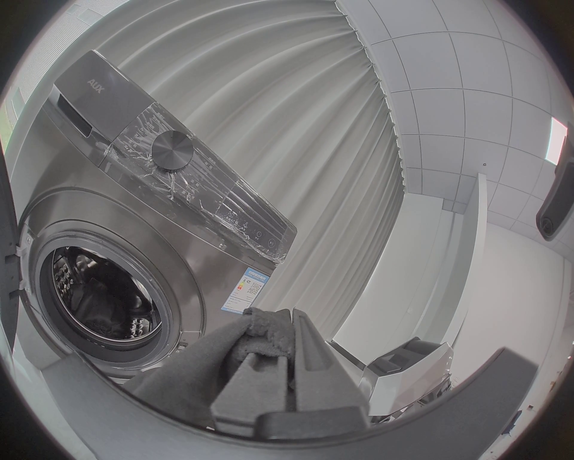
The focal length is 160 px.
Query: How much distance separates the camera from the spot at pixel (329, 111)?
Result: Roughly 825 mm.
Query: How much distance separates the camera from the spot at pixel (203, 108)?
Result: Roughly 488 mm.
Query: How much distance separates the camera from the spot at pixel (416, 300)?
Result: Roughly 1613 mm.
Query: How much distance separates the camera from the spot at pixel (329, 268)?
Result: Roughly 1281 mm.
